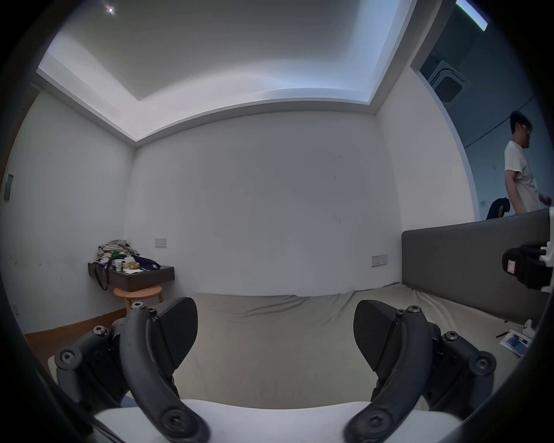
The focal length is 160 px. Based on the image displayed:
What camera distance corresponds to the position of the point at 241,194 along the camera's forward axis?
1.466 meters

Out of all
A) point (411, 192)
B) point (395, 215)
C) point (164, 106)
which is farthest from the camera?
point (164, 106)

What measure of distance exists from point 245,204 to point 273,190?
28.5 cm

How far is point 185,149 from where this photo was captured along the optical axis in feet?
5.189

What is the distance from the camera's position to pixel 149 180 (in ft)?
5.189

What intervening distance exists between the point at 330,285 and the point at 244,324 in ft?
2.649

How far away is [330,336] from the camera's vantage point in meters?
0.665

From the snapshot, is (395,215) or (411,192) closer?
(411,192)

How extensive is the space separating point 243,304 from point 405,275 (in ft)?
4.739

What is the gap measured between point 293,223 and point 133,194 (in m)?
2.061

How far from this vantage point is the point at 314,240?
1.370 metres

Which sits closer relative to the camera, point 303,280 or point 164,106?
point 303,280

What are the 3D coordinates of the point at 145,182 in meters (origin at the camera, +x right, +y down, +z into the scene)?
(-1.641, -0.499, 1.584)

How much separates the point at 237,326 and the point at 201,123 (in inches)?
80.23

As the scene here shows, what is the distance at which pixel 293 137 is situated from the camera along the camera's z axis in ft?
4.902

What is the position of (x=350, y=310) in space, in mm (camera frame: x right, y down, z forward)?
(487, 586, 921)

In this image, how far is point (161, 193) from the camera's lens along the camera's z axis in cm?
154.3

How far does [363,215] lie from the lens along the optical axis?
53.27 inches

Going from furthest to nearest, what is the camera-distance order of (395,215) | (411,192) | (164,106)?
(164,106), (395,215), (411,192)

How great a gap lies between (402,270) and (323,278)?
0.790 metres

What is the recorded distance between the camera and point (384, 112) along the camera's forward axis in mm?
1273

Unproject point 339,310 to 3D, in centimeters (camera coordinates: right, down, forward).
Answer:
(42.1, 59.4, 95.7)

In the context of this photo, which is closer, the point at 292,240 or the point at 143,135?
the point at 292,240
